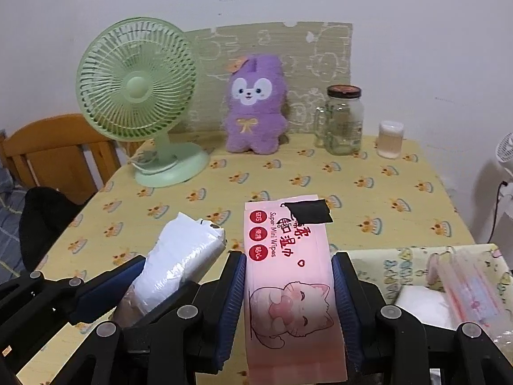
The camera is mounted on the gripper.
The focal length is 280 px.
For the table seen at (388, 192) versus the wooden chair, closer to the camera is the table.
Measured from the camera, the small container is 21.5 inches away.
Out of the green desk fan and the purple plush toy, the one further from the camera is the purple plush toy.
